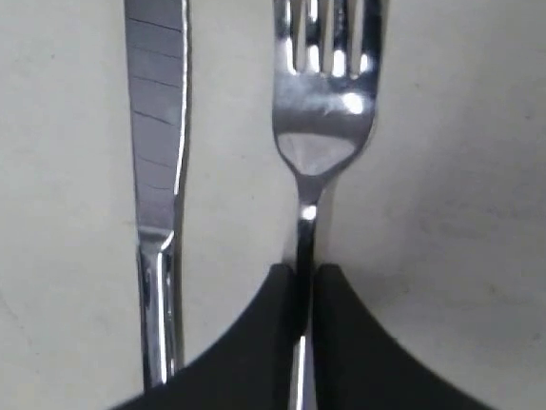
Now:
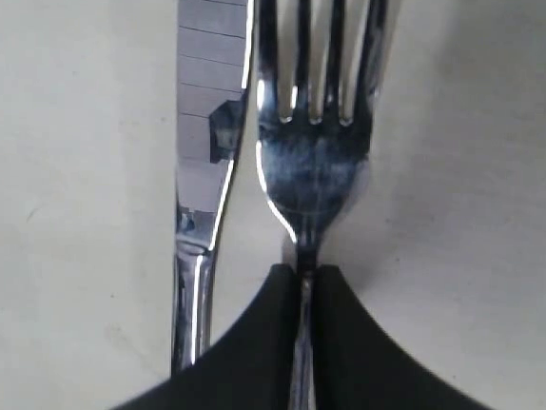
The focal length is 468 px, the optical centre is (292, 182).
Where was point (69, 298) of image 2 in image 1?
out of view
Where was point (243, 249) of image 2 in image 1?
[107, 188]
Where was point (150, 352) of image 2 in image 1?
[12, 311]
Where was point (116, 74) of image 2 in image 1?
[6, 7]
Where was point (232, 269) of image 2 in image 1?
[96, 210]
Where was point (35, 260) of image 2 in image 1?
out of view
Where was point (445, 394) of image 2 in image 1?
on the gripper
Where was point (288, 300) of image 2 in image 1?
on the gripper
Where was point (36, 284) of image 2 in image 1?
out of view
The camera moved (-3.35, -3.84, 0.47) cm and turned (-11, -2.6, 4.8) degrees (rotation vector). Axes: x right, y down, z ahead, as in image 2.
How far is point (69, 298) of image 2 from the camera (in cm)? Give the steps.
Match in image 1: out of view, so can't triangulate
Depth by eye ~ 15.7 cm
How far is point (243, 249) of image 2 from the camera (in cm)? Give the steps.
Match in image 1: (107, 188)
Lens distortion: small
Without the rotation = (107, 188) rotated by (11, 2.6, -4.8) degrees = (126, 113)
Shift in y = 113 - 249 = -136 px
Pixels from centre = 113 - 182 = -69 px
Depth = (focal length * move down - pixels from centre * move ahead) / shift = (468 * (-3.84) - (-69) * 0.47) / (-136) = (-1797.12 - (-32.43)) / (-136) = -1764.69 / (-136) = 13.0 cm
